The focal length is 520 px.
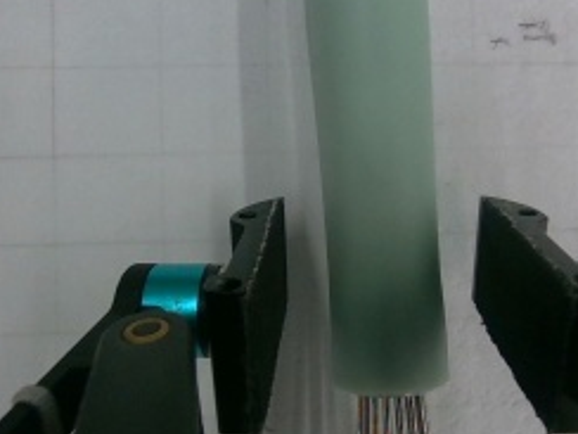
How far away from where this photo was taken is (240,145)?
0.117 meters

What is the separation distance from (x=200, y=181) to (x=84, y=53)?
0.127 feet

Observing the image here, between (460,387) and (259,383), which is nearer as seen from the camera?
(259,383)

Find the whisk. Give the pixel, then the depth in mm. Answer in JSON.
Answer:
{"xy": [373, 162], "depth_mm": 93}

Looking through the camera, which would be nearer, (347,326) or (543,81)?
(347,326)

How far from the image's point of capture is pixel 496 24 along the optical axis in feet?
0.382

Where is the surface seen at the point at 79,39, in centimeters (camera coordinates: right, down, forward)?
(-4.7, -4.0, 11.9)

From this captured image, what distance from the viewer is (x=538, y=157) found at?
0.115 metres

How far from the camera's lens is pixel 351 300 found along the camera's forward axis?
9.2 centimetres

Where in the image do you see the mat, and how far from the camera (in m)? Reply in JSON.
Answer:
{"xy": [5, 115], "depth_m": 0.118}

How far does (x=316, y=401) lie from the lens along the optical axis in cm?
11.4

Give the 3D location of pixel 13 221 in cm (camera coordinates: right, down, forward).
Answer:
(-6.0, 0.1, 11.7)

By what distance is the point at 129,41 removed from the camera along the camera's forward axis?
0.118 metres

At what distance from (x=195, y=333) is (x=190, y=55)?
69 mm

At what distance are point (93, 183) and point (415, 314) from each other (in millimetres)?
75

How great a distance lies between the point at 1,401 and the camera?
116 mm

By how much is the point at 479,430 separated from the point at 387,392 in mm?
40

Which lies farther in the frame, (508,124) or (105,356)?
(508,124)

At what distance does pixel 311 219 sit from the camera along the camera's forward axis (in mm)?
116
